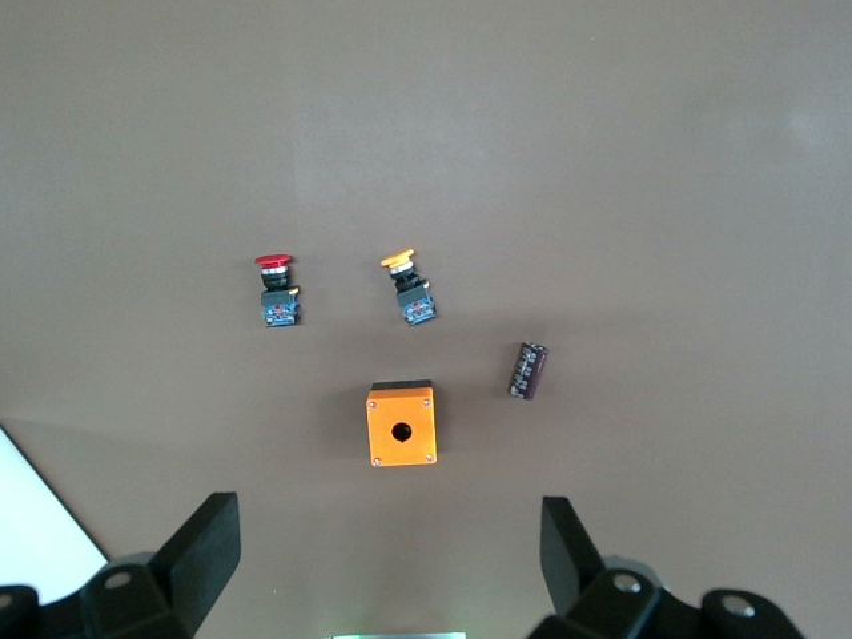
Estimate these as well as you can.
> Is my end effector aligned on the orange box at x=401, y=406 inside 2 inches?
no
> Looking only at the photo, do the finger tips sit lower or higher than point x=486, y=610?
higher
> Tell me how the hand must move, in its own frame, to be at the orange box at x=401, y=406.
left 0.6 inches, down 3.1 inches, forward 15.3 inches
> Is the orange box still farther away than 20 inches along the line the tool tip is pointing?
no
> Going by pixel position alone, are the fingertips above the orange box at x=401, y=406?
no
